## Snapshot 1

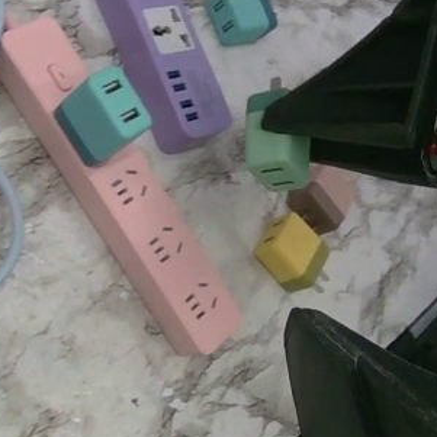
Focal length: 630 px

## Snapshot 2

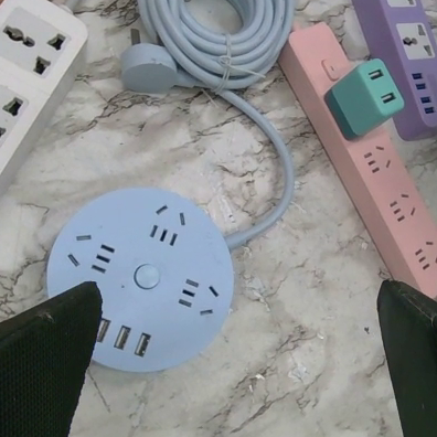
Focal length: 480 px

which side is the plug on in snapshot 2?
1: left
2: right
2
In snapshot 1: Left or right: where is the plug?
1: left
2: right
1
